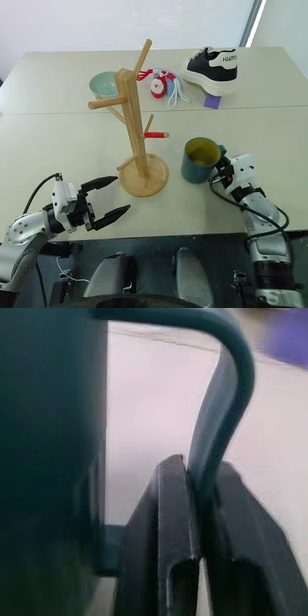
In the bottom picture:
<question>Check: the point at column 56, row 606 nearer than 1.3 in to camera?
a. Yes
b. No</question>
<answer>b. No</answer>
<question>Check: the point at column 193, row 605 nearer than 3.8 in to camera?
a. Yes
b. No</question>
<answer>a. Yes</answer>
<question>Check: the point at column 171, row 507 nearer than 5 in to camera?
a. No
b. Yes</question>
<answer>b. Yes</answer>
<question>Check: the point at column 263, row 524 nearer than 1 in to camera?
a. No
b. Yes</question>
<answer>a. No</answer>
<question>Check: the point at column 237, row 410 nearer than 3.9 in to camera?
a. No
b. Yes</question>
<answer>b. Yes</answer>
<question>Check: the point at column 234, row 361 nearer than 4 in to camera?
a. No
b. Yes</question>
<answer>b. Yes</answer>
